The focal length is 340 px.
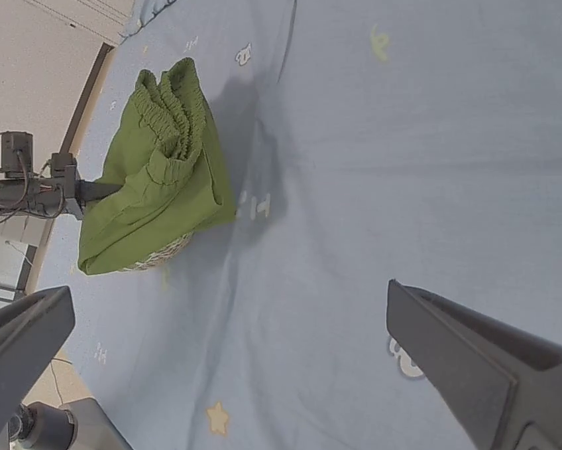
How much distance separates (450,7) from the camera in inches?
10.84

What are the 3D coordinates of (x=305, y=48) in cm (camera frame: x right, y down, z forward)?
(3.7, -22.0, 40.0)

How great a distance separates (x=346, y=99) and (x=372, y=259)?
16.4 centimetres

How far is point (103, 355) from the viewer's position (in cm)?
56.5

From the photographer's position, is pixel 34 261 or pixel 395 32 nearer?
pixel 395 32

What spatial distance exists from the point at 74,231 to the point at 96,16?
5.516 feet

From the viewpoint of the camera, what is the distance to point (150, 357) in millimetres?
471

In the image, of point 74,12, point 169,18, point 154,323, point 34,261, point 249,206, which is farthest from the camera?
point 34,261

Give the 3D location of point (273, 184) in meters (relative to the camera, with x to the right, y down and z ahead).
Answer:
(-0.008, -0.044, 0.390)

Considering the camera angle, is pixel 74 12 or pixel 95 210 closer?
pixel 95 210

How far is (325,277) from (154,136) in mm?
250

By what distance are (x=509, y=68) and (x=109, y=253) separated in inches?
18.78

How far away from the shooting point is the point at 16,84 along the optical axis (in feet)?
7.029

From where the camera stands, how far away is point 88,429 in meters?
0.478

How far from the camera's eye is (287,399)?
322mm

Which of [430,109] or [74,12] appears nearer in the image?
[430,109]

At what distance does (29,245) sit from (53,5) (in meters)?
2.213

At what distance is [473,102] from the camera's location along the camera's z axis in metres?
0.258

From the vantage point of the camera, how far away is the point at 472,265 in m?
0.245

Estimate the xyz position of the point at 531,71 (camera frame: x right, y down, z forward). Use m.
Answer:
(0.204, -0.104, 0.226)

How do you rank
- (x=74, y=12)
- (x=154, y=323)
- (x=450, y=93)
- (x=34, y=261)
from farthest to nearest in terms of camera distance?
(x=34, y=261), (x=74, y=12), (x=154, y=323), (x=450, y=93)

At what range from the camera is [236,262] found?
403 millimetres

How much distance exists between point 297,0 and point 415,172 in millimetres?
321
